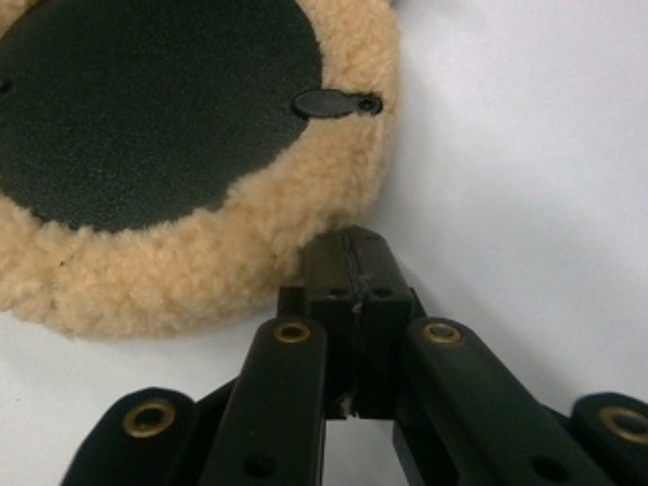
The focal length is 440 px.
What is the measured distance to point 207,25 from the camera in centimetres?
13.6

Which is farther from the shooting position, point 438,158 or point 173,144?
point 438,158

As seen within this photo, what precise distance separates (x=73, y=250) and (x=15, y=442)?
52mm

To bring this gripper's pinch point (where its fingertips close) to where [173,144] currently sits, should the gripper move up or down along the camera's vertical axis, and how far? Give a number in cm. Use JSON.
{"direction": "up", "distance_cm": 3.4}

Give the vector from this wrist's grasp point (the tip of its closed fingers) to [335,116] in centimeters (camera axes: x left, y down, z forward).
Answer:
(-0.1, -4.2, 0.3)

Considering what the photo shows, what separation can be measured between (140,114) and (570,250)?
0.404 feet

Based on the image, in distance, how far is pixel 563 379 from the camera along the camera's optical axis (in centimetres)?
11.5

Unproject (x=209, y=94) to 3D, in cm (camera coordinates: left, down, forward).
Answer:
(3.2, -4.1, 12.0)

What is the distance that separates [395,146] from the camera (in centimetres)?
13.9

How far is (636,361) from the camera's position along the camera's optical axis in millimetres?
115

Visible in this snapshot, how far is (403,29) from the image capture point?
15.5 centimetres

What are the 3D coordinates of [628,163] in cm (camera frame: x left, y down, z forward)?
(-8.9, -2.3, 13.4)

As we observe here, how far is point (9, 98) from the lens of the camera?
4.71 inches

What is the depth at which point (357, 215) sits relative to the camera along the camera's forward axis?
0.106 m

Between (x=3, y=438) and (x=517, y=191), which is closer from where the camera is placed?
(x=3, y=438)

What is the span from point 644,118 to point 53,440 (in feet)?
0.623

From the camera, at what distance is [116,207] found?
103 mm

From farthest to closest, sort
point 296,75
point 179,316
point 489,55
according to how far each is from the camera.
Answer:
point 489,55, point 296,75, point 179,316

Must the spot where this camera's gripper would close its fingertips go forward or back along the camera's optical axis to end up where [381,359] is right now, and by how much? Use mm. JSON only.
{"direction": "back", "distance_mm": 34}

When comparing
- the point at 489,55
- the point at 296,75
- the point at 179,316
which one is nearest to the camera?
the point at 179,316

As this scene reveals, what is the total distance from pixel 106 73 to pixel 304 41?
0.059 meters

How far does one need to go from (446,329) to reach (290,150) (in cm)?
5.8

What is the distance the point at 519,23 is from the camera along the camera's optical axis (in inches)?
6.05

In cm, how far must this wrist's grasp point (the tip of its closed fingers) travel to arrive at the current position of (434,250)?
3.4

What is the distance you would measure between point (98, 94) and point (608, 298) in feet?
0.491

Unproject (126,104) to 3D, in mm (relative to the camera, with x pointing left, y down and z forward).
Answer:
(55, -38, 118)
